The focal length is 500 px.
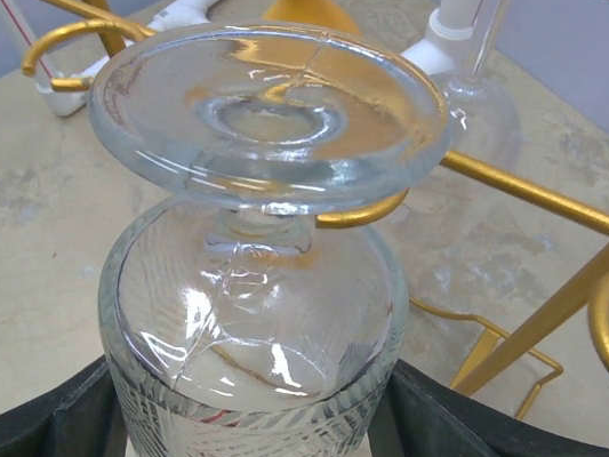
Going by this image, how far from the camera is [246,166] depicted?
0.242 feet

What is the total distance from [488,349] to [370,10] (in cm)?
44.2

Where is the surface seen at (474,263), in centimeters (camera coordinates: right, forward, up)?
(15.4, 46.7, -3.2)

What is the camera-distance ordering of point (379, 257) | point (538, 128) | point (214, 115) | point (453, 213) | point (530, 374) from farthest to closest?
point (538, 128)
point (453, 213)
point (530, 374)
point (379, 257)
point (214, 115)

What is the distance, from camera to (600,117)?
53.4cm

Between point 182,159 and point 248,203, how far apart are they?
0.012 meters

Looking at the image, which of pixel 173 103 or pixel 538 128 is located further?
pixel 538 128

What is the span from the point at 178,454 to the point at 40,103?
61.3cm

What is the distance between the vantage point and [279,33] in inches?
4.05

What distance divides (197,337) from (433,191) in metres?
0.447

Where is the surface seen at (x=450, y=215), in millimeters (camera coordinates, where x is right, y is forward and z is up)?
(139, 492, 12)

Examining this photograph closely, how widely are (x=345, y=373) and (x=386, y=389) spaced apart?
2.4 centimetres

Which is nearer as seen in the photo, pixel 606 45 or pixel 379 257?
pixel 379 257

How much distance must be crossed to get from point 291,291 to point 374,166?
29mm

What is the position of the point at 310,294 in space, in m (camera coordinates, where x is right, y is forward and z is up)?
(0.001, 0.093, -0.012)

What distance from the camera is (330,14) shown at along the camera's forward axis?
0.237 m

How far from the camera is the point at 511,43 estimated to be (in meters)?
0.583

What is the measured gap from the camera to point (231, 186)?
73 millimetres

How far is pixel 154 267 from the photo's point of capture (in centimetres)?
9.5

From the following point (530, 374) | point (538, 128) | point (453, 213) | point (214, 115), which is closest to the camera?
point (214, 115)

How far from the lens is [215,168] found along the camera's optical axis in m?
0.073

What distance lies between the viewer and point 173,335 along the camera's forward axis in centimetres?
8.9

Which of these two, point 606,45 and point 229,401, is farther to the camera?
point 606,45
